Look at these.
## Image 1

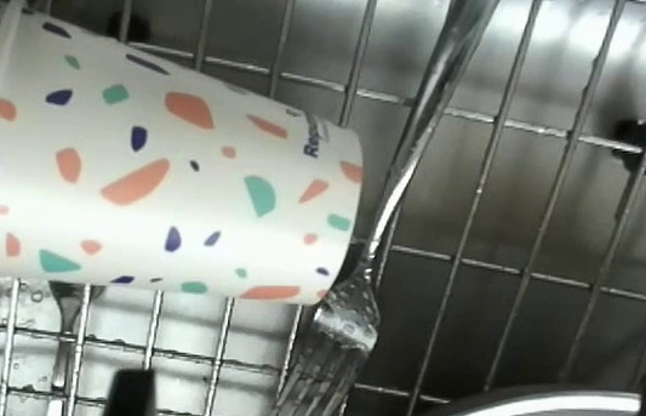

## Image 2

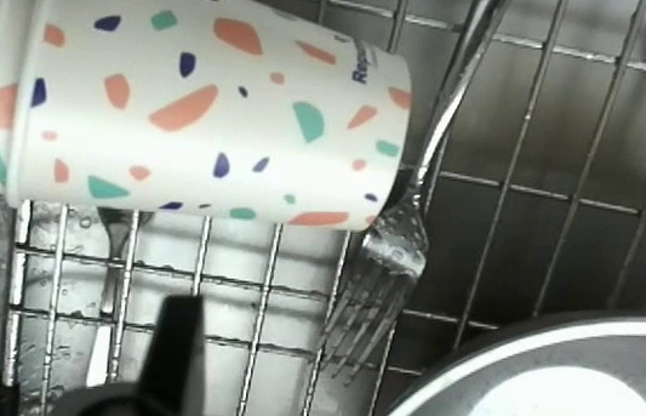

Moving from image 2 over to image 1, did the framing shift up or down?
Up

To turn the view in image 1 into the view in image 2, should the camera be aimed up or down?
Down

